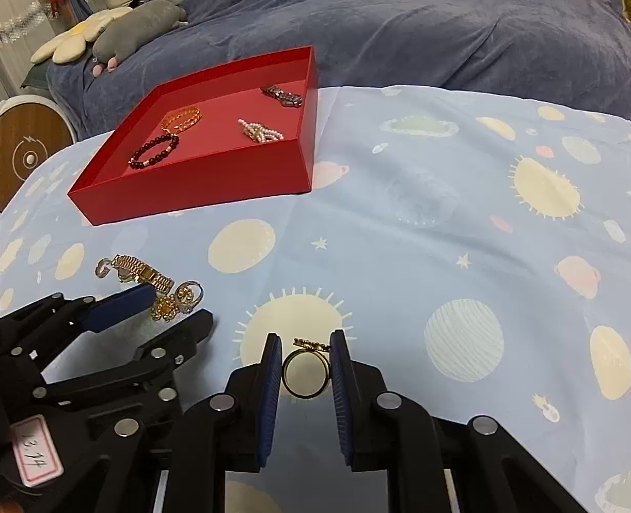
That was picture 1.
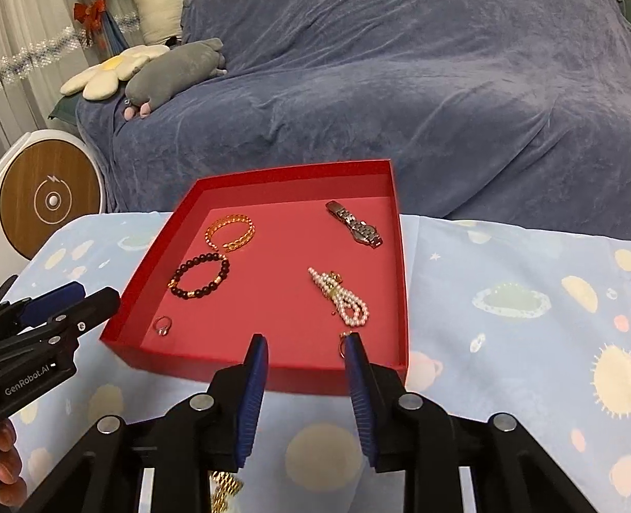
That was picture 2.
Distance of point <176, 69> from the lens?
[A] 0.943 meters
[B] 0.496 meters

A

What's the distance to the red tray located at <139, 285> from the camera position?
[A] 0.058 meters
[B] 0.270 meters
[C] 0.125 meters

B

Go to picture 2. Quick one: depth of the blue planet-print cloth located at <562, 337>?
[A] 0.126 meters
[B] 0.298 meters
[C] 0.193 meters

C

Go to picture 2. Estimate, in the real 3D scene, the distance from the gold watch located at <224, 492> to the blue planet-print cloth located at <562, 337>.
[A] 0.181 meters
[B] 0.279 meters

B

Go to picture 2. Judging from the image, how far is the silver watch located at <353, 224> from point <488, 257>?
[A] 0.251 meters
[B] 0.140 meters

B

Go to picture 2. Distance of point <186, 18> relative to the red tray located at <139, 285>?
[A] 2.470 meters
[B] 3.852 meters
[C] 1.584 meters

C

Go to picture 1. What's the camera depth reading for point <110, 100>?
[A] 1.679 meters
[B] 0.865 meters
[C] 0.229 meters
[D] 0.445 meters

B

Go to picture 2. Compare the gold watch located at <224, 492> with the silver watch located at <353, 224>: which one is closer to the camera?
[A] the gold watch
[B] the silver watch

A

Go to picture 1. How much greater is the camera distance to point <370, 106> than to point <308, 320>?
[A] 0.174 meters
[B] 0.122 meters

B

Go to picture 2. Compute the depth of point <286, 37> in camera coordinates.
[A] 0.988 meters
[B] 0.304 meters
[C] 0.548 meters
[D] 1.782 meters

A

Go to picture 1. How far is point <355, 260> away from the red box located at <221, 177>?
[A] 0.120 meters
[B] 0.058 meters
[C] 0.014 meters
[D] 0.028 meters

A

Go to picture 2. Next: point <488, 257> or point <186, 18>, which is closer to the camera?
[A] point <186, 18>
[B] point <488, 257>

B

